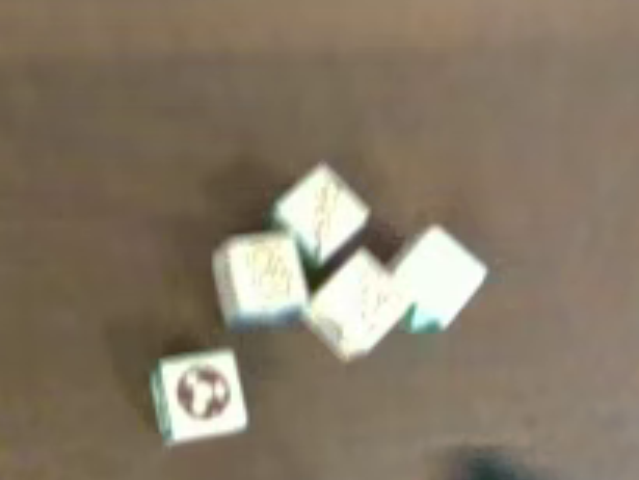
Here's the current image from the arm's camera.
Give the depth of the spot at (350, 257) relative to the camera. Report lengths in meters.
0.479 m
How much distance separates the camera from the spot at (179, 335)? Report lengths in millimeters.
446 mm
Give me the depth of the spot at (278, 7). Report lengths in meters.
0.505 m
